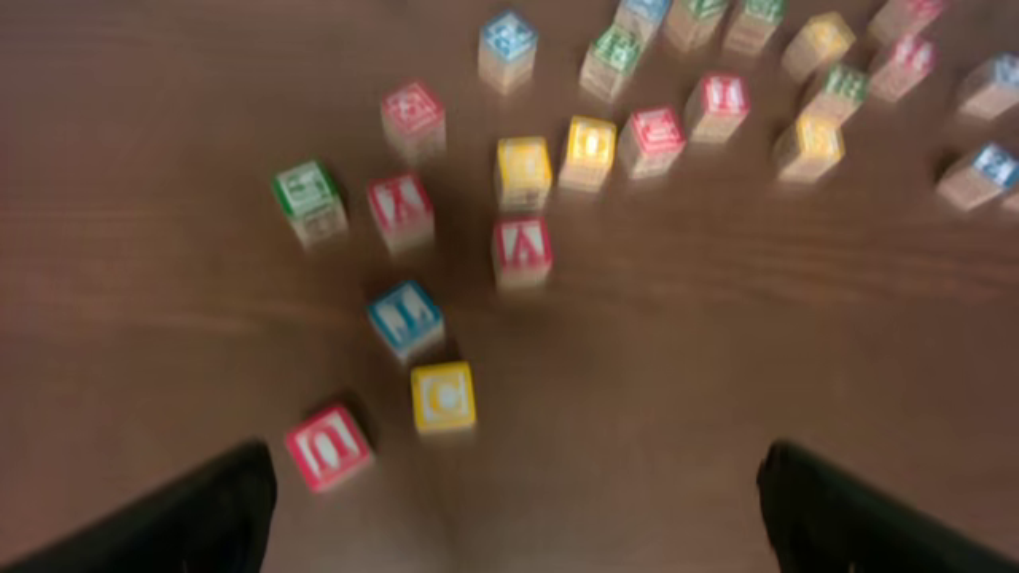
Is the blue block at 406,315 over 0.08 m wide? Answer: no
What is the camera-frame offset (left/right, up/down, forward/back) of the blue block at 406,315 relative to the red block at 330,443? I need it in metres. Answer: 0.032 m to the right, 0.060 m up, 0.025 m forward
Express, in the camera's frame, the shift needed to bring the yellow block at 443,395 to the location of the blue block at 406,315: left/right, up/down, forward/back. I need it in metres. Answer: 0.021 m to the left, 0.040 m up, 0.011 m forward
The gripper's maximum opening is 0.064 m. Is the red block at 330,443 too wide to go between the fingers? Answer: no
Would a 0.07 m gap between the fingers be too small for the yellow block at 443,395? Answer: no
